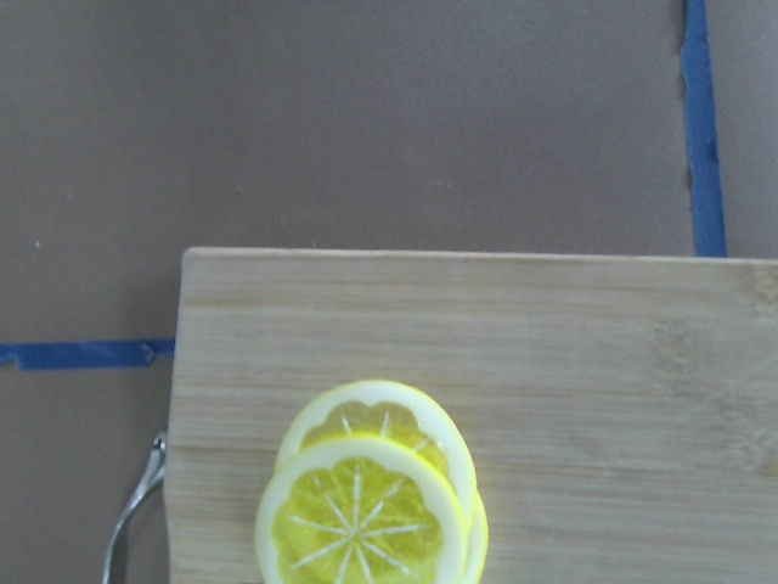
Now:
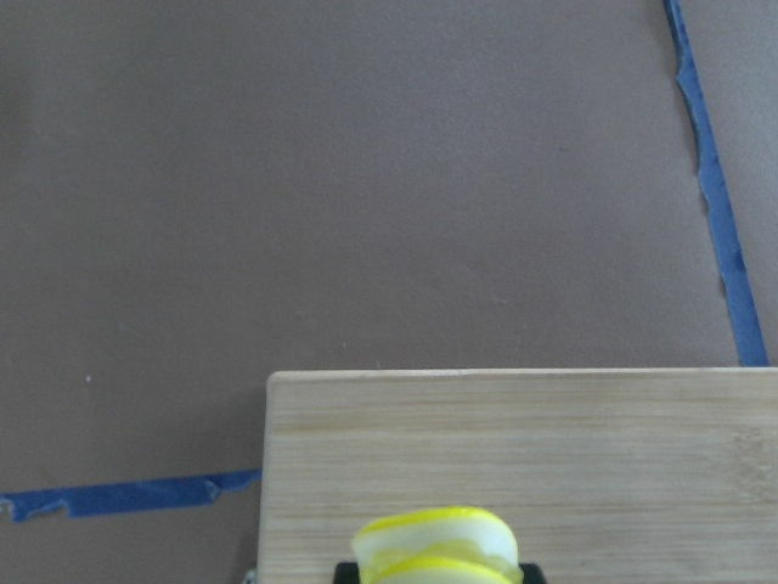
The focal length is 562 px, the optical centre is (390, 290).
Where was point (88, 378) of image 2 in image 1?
[36, 245]
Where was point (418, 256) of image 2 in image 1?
[364, 133]
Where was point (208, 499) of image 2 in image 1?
[144, 362]
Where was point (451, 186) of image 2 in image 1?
[405, 59]
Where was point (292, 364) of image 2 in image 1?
[229, 239]
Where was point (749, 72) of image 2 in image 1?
out of view
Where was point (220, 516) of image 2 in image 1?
[155, 378]
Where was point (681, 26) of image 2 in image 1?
out of view
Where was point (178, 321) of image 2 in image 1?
[120, 192]
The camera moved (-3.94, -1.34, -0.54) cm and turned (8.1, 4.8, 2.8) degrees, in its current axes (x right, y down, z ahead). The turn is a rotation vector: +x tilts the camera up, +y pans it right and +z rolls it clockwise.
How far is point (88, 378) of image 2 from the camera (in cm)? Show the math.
Match in image 1: (36, 245)
Lens distortion: small
With the camera's turn undone = (36, 245) rotated by (-8.1, -4.8, -2.8) degrees = (-34, 344)
Shift in x = -34 − 88 = -122 px
Pixels from centre = -34 − 390 = -424 px
Depth = (focal length × move right − pixels from centre × move ahead) / shift = (562 × (-3.94) − (-424) × (-0.54)) / (-122) = (-2214.28 − 228.96) / (-122) = -2443.24 / (-122) = 20.0 cm
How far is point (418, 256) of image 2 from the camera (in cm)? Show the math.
Match in image 1: (364, 133)
Lens distortion: small
With the camera's turn undone = (364, 133) rotated by (-8.1, -4.8, -2.8) degrees = (312, 218)
Shift in x = 312 − 418 = -106 px
Pixels from centre = 312 − 390 = -78 px
Depth = (focal length × move right − pixels from centre × move ahead) / shift = (562 × (-3.94) − (-78) × (-0.54)) / (-106) = (-2214.28 − 42.12) / (-106) = -2256.4 / (-106) = 21.3 cm
